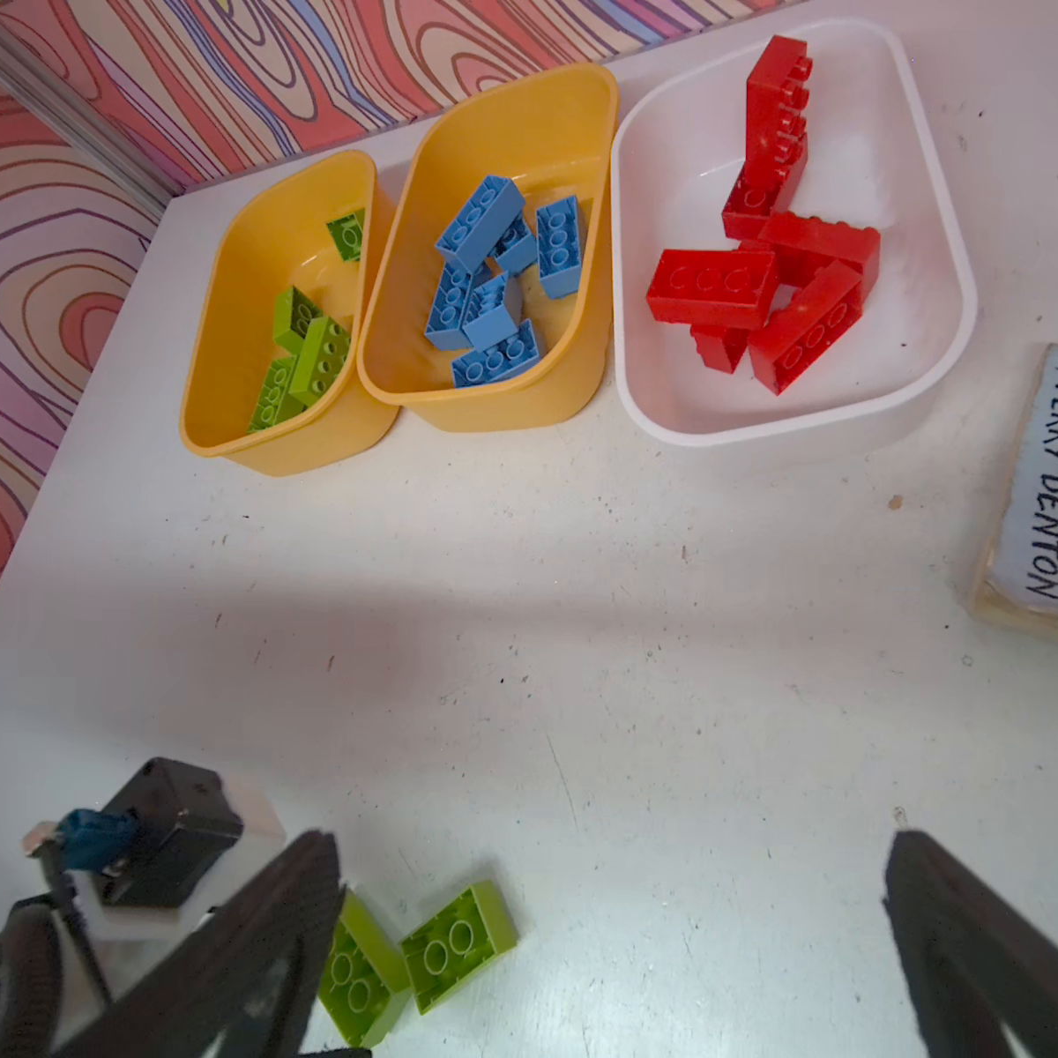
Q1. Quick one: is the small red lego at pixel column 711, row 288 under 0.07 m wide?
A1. Yes.

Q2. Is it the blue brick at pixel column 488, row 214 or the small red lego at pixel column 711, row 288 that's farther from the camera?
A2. The blue brick.

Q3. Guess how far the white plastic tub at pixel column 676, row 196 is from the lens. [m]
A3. 0.409 m.

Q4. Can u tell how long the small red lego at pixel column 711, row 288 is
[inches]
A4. 2.7 in.

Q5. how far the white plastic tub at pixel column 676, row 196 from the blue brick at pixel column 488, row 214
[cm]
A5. 13.0 cm.

